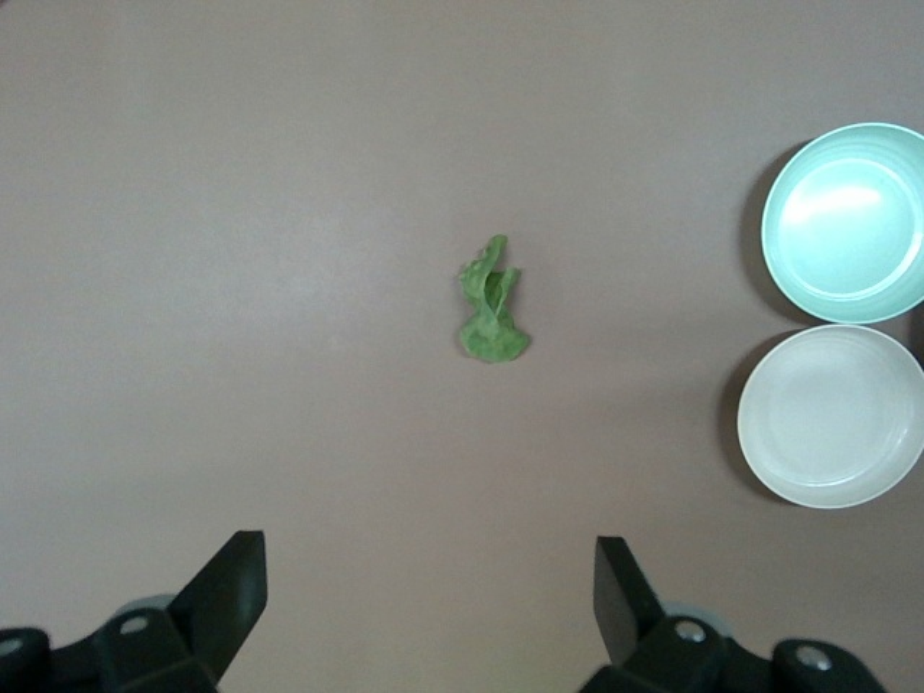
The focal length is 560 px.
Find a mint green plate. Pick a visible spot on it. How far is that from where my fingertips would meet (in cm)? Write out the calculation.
Where the fingertips would meet: pixel (431, 564), depth ≈ 16.4 cm
Mint green plate: pixel (845, 202), depth ≈ 57.4 cm
Ahead = object depth − fingertip depth = 57.4 − 16.4 = 41.0 cm
Right of the fingertips ≈ 40.2 cm
Down from the fingertips ≈ -21.7 cm
Total distance = √(ahead² + right² + down²) = √(41.0² + 40.2² + (-21.7)²) = 61.4 cm
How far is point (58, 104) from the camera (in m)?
0.599
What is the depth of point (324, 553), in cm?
64.9
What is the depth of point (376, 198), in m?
0.599
